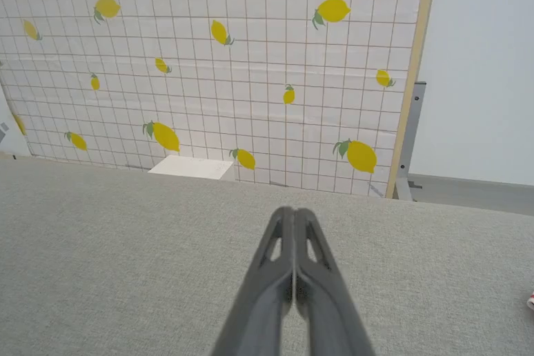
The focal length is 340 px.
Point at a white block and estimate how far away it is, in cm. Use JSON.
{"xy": [209, 167], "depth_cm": 101.5}
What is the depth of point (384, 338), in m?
0.257
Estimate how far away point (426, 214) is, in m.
0.422
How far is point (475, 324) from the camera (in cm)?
26.9
